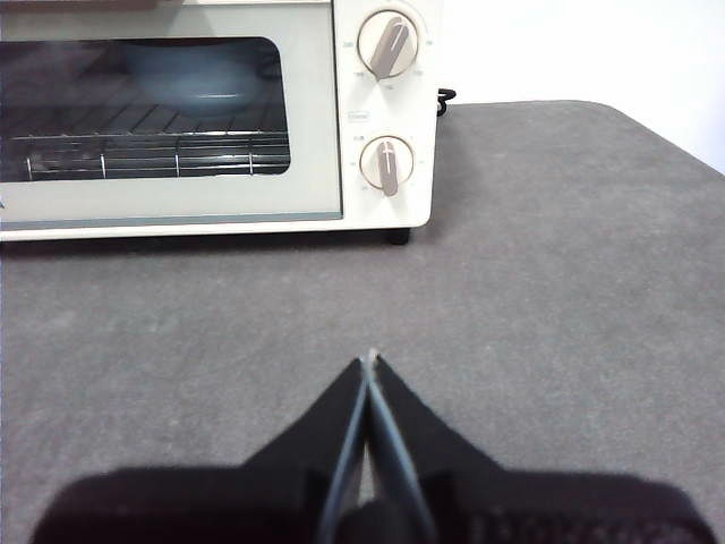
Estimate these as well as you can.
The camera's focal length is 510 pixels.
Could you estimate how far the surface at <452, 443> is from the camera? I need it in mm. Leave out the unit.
88

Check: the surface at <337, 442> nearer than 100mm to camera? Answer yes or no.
Yes

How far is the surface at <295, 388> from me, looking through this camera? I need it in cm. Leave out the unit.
28.2

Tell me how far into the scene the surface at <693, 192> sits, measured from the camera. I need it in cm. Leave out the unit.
50.0

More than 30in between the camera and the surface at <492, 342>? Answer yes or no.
No

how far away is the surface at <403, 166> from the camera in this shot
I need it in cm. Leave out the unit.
35.7

